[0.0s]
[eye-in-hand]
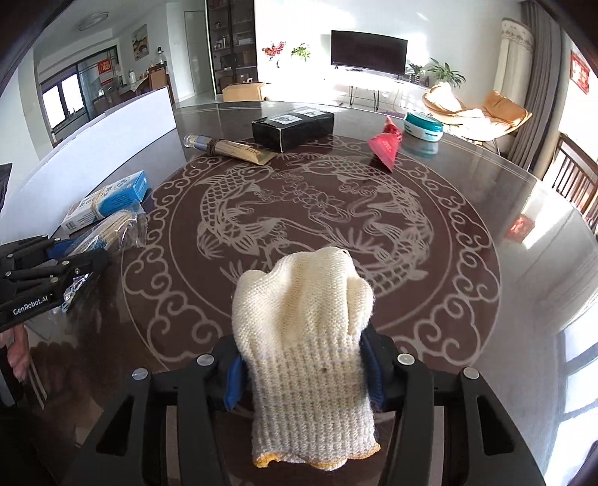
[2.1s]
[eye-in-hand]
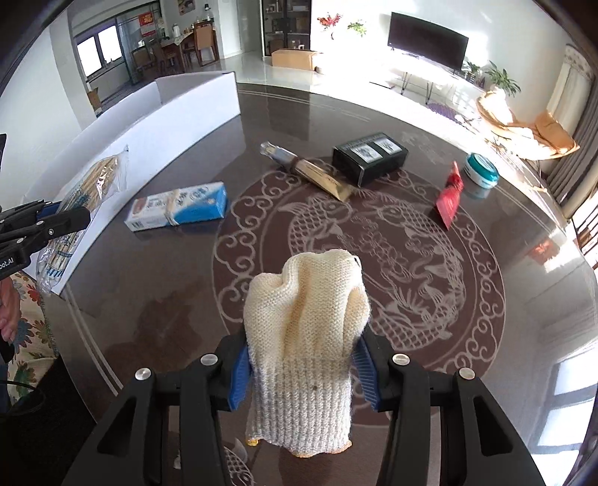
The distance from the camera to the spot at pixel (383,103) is 159 cm.
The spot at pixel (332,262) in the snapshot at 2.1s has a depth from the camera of 11 cm.
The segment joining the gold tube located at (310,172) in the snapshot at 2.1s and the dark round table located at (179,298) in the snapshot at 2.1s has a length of 22 cm.
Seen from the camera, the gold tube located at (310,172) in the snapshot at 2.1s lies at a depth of 28 cm.
